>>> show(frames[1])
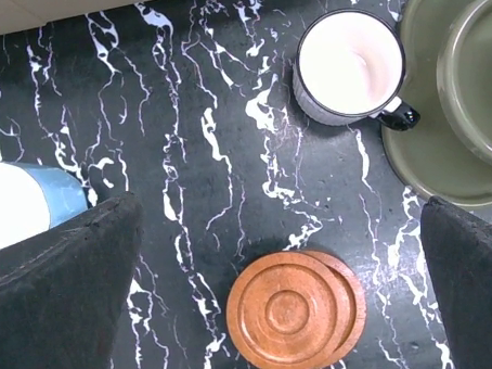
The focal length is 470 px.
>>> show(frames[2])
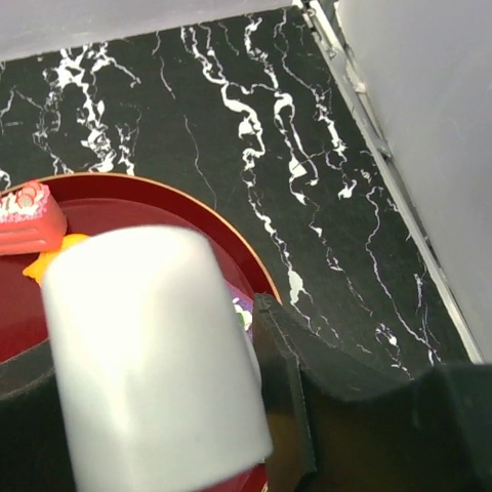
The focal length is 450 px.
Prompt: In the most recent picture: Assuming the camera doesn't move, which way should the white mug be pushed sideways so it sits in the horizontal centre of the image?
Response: right

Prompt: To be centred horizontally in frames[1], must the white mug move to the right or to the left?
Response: left

